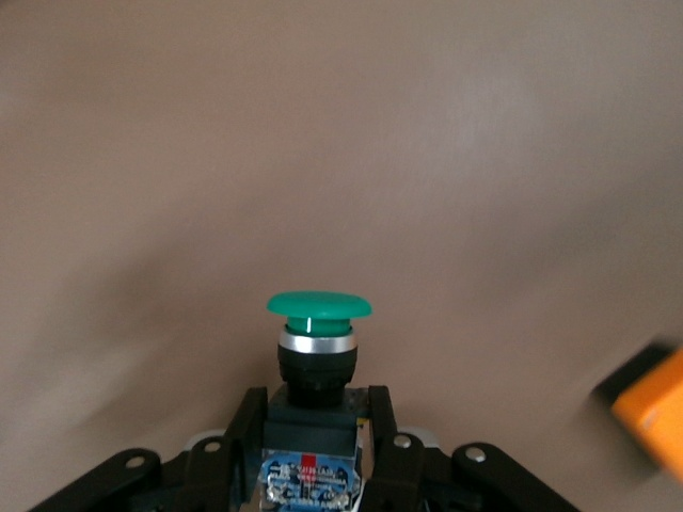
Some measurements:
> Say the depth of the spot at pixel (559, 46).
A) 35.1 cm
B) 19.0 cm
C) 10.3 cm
A)
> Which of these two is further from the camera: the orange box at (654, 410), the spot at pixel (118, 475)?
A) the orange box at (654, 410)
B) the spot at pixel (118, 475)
A)
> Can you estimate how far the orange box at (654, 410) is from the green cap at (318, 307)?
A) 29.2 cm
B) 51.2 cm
A)
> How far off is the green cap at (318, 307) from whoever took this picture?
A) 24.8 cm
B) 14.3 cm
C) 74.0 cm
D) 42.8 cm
B)
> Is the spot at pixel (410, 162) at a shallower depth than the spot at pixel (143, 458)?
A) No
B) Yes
A)
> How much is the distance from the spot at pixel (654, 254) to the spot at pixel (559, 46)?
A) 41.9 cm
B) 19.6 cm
B)
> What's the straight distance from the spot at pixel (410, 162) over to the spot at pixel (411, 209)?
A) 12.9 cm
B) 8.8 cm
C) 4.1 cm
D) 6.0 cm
C)
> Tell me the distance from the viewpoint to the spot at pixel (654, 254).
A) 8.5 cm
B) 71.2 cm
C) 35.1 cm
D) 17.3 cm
C)
